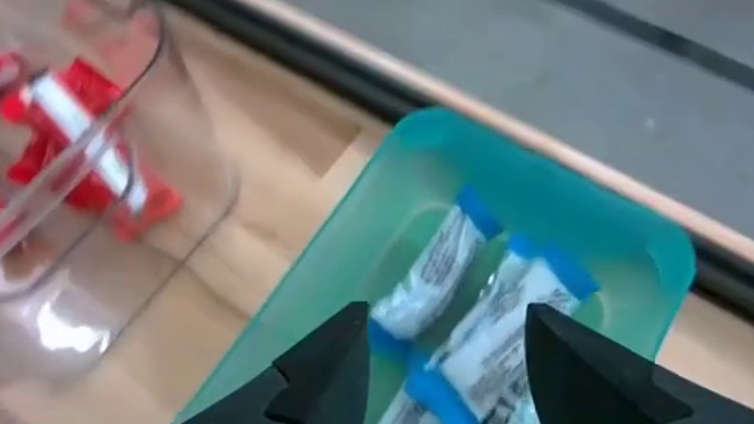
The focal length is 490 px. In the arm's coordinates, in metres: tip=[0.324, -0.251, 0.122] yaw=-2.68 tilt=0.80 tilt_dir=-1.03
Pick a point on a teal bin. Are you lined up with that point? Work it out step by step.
Teal bin: at (640, 265)
Spot straight below the gripper: (460, 396)
Gap right in the picture ≈ 0.074 m
Gap up in the picture ≈ 0.048 m
Picture right, in the arm's axes = (cos(yaw), sin(yaw)) = (cos(-2.68), sin(-2.68)) = (-0.895, -0.445)
Picture up, in the arm's axes = (-sin(yaw), cos(yaw)) = (0.445, -0.895)
Move = gap right * picture right + gap up * picture up = 0.074 * (-0.895, -0.445) + 0.048 * (0.445, -0.895) = (-0.045, -0.076) m
Target = tip + move = (0.324, -0.251) + (-0.045, -0.076) = (0.279, -0.327) m
Length of the move = sqrt((-0.045)^2 + (-0.076)^2) = 0.088 m
Lined up (within 0.02 m)? 0.088 >= 0.02, so no
